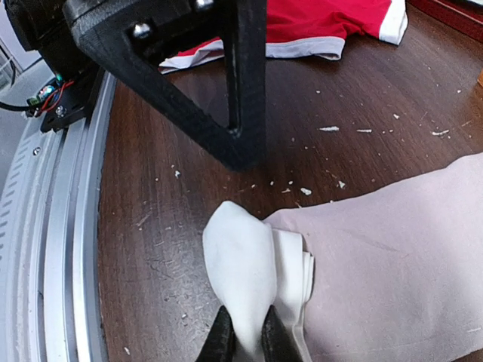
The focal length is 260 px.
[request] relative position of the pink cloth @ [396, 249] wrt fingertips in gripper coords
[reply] Right 7.0 cm / up 1.6 cm / forward 1.9 cm.
